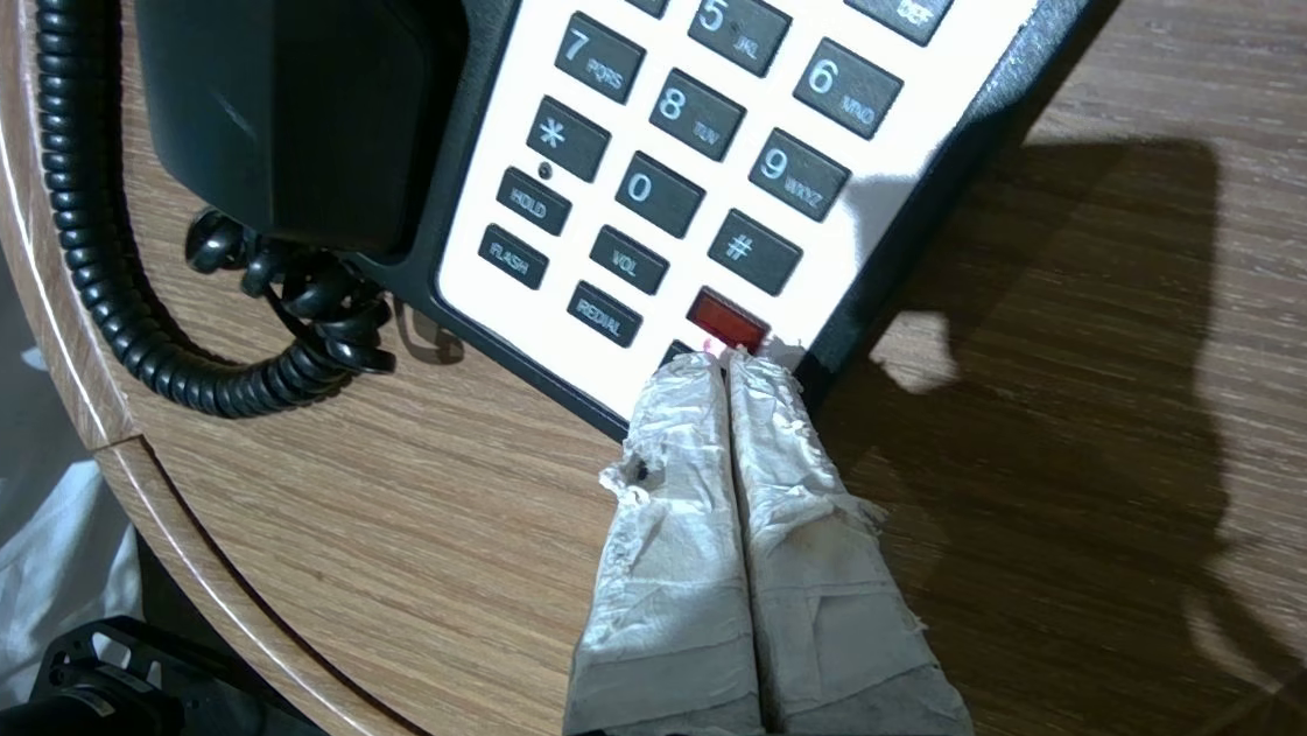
If this photo were rotated 180 degrees, would the keypad end up to the left or right of the black phone handset?
Left
Sweeping a sheet leftward across the whole view, which ends up covered first: the black phone handset or the keypad?
The keypad
